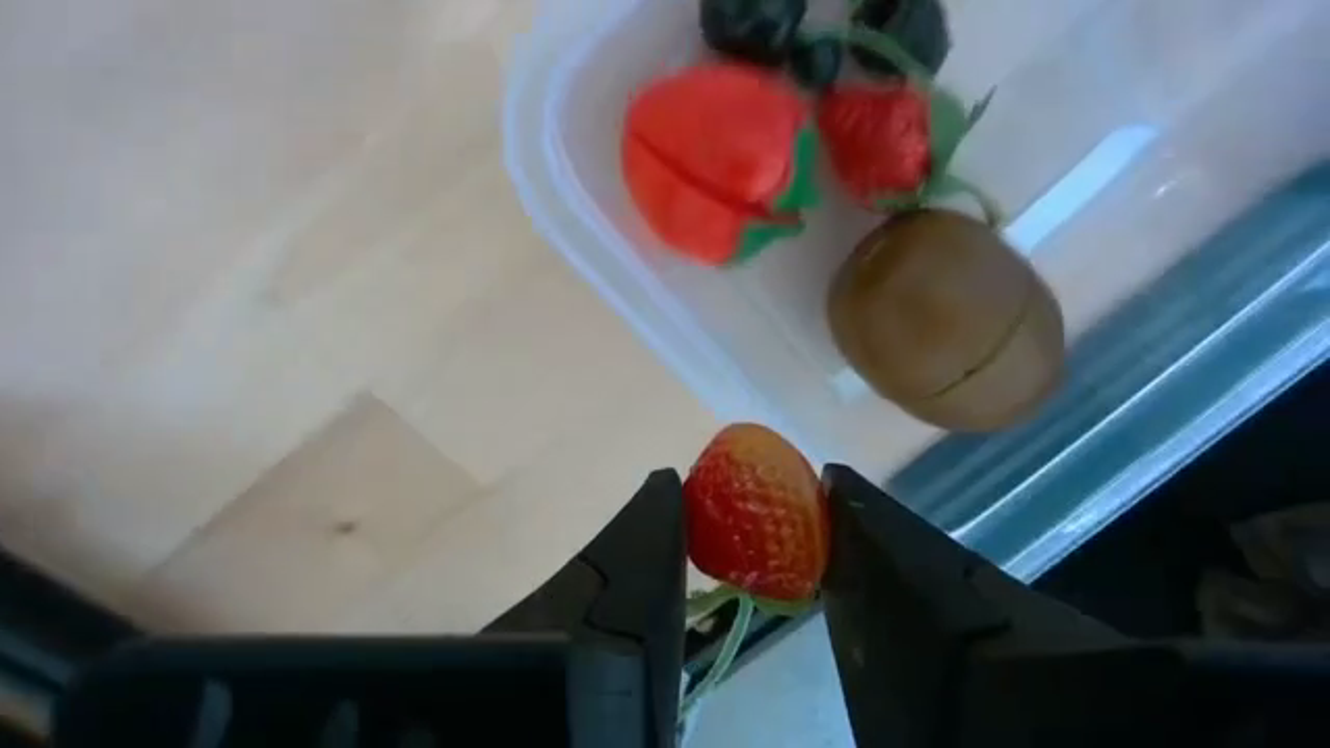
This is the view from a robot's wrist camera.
Q1. If the camera moved only as far as the small red strawberry seen at [753, 510] is away, would it still fall short of the brown kiwi?
A1. yes

Q2. Suppose the brown kiwi and the small red strawberry seen at [753, 510] traded spots. Would the brown kiwi then be nearer the camera than the small red strawberry seen at [753, 510]?
A2. yes

